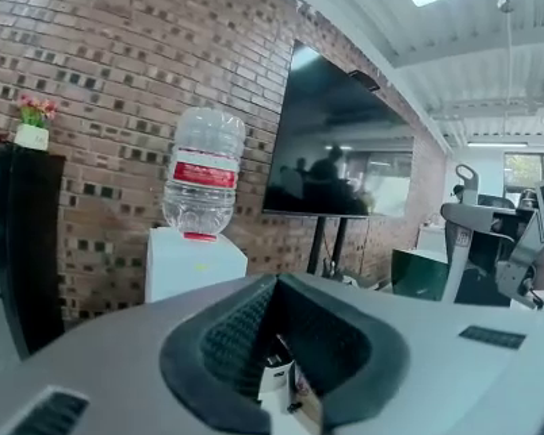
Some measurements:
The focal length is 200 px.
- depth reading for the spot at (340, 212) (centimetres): 103
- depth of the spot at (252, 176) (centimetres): 117
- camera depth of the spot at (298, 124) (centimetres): 76
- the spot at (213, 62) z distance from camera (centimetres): 86
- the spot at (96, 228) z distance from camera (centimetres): 79
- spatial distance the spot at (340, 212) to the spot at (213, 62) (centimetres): 104
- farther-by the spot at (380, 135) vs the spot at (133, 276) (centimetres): 19
